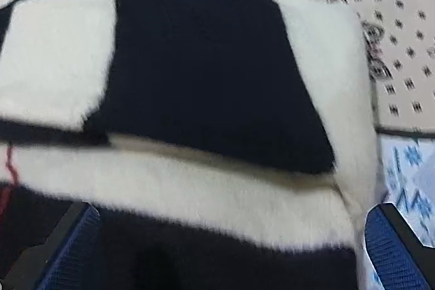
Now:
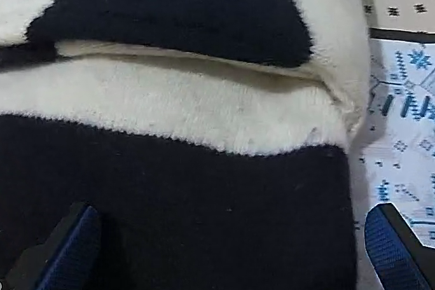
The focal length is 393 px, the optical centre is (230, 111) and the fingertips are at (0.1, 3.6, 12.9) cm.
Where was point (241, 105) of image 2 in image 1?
[272, 205]
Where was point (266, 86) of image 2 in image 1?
[291, 188]
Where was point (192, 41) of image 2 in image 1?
[232, 146]
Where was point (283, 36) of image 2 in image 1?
[310, 149]
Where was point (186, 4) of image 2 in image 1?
[229, 114]
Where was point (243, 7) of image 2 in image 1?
[277, 120]
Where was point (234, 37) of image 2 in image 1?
[268, 146]
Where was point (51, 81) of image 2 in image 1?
[104, 168]
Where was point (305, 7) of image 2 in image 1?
[330, 126]
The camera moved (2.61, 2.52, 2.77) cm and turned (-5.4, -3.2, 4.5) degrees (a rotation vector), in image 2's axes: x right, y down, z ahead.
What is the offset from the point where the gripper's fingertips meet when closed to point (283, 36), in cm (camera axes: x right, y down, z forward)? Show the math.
Match in image 1: (310, 149)
Lens distortion: small
With the camera's turn undone = (310, 149) rotated by (5.4, 3.2, -4.5) degrees = (334, 105)
Disparity in y = 105 - 36 = 69 px
Pixels from centre = 105 - 111 = -6 px
Depth = (focal length * move down - pixels from centre * move ahead) / disparity = (393 * 2.52 - (-6) * 2.77) / 69 = (990.36 - (-16.62)) / 69 = 1006.98 / 69 = 14.6 cm
Right of the camera = (x - centre x) * depth / focal length = (283 - 230) * 14.6 / 393 = 2.0 cm
Down from the camera = (y - centre y) * depth / focal length = (36 - 111) * 14.6 / 393 = -2.8 cm
From the fingertips = (right, down, depth) - fingertips = (2.0, -2.8, 14.6) - (0.1, 3.6, 12.9) = (1.9, -6.4, 1.7) cm
If I closed now, would that point be between the fingertips? no
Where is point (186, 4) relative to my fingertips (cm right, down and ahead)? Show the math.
Match in image 1: (229, 114)
Lens distortion: small
With the camera's turn undone = (229, 114) rotated by (5.4, 3.2, -4.5) degrees = (250, 76)
Disparity in y = 76 - 4 = 72 px
Pixels from centre = 76 - 111 = -35 px
Depth = (focal length * move down - pixels from centre * move ahead) / disparity = (393 * 2.52 - (-35) * 2.77) / 72 = (990.36 - (-96.95)) / 72 = 1087.31 / 72 = 15.1 cm
Right of the camera = (x - centre x) * depth / focal length = (186 - 230) * 15.1 / 393 = -1.7 cm
Down from the camera = (y - centre y) * depth / focal length = (4 - 111) * 15.1 / 393 = -4.1 cm
From the fingertips = (right, down, depth) - fingertips = (-1.7, -4.1, 15.1) - (0.1, 3.6, 12.9) = (-1.8, -7.7, 2.2) cm
If I closed now, would that point be between the fingertips? no
